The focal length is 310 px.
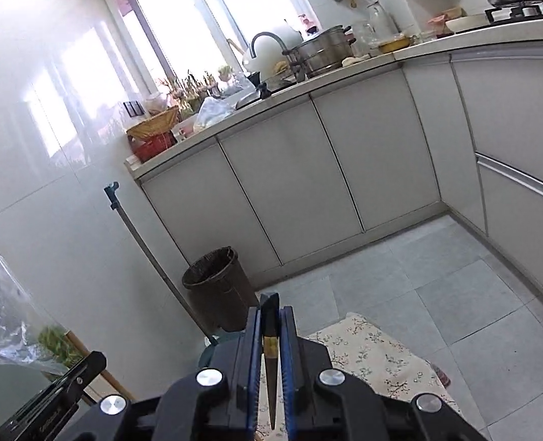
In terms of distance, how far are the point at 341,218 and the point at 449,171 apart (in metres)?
0.520

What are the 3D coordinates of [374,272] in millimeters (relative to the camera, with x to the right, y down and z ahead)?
(431, 215, 1234)

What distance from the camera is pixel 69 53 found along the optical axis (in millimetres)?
1029

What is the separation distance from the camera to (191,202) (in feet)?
4.349

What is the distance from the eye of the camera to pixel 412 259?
1188 mm

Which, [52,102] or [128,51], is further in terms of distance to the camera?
[128,51]

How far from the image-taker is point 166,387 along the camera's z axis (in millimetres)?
889

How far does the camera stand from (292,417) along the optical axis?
6.6 cm

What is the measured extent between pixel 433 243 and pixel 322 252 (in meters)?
0.513

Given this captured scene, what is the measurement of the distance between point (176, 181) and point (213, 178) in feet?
0.545

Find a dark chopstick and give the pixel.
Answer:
[270,377]

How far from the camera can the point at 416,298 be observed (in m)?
0.993

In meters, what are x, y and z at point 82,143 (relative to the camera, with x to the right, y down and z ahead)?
(-0.710, -0.303, 0.993)

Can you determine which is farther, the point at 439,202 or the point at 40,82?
the point at 439,202

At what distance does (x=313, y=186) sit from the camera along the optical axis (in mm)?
1291

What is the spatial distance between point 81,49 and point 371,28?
1490 mm

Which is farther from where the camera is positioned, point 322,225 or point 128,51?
point 128,51

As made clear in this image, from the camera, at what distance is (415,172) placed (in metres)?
1.256
